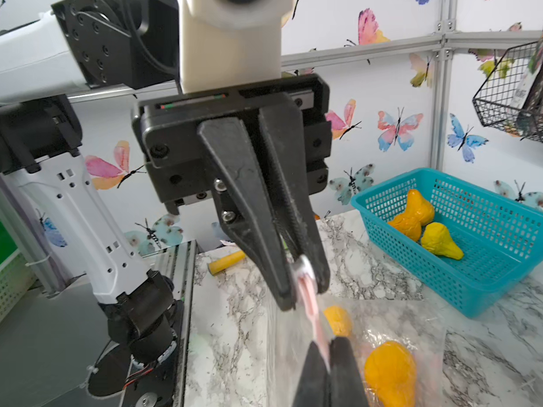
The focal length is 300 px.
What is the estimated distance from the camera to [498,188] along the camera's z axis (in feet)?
2.128

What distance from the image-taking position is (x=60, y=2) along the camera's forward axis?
223mm

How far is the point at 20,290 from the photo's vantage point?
76.3cm

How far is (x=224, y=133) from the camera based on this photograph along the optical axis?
0.119 meters

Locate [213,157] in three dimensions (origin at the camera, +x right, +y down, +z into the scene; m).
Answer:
(-0.020, -0.016, 0.115)

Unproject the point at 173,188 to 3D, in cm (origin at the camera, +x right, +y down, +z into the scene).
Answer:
(-4.5, -0.7, 15.1)

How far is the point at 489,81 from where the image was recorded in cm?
59.7

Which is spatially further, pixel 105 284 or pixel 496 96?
pixel 496 96

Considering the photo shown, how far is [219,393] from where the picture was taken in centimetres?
47.8

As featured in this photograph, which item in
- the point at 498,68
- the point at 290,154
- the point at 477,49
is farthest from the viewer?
the point at 477,49

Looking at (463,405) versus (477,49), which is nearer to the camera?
(463,405)

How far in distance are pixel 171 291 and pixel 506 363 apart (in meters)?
0.516

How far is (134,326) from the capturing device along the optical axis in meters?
0.477

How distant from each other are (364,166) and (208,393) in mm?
626

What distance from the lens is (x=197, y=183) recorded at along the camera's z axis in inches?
6.08

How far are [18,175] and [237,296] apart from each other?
15.24 inches

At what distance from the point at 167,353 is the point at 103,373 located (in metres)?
0.106

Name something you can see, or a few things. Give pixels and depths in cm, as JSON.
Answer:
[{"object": "pear", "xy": [392, 378], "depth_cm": 36.5}]
